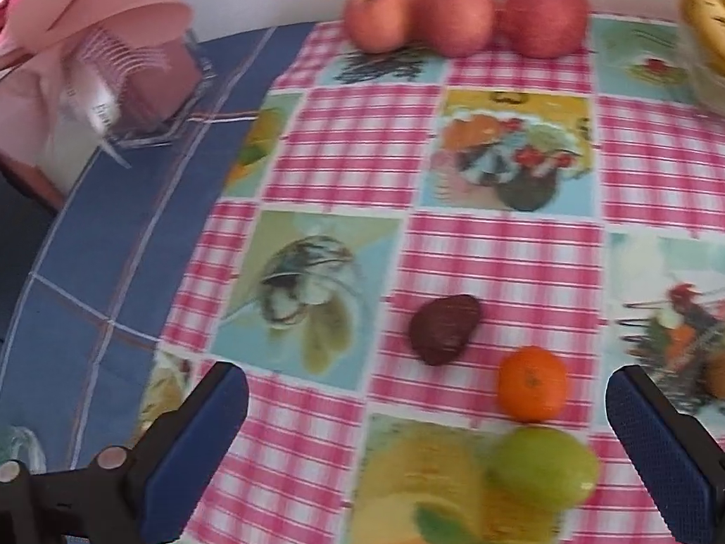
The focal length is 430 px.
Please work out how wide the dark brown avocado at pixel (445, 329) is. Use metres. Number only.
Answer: 0.034
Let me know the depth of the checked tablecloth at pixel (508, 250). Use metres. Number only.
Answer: 0.260
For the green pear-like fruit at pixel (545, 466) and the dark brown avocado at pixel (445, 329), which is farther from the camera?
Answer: dark brown avocado
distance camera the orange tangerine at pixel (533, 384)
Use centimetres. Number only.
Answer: 19.1
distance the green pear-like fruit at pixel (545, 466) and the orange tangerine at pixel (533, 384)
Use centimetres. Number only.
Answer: 4.0
